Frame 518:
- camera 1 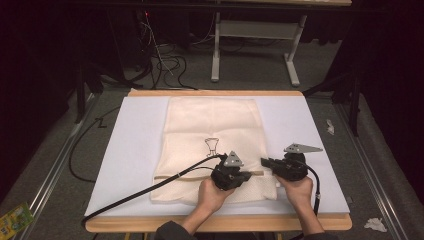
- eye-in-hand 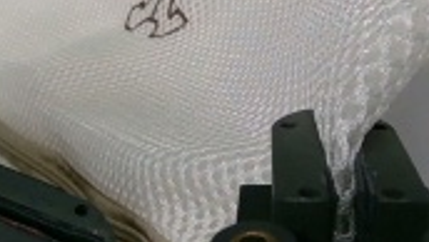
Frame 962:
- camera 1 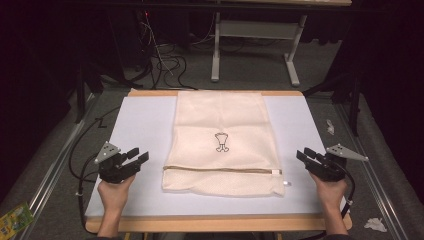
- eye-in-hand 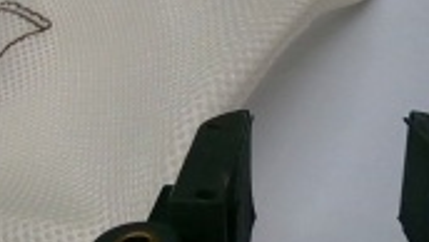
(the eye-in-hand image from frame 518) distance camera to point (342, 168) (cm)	9.3
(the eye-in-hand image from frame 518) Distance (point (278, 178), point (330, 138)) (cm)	2.1
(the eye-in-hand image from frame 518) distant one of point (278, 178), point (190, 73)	point (190, 73)
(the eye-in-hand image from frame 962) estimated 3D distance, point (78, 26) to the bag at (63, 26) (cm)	1.1
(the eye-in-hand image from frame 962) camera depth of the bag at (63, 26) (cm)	31.8
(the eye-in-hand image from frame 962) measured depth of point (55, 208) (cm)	23.0
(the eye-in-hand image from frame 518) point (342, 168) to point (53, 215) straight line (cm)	6.2
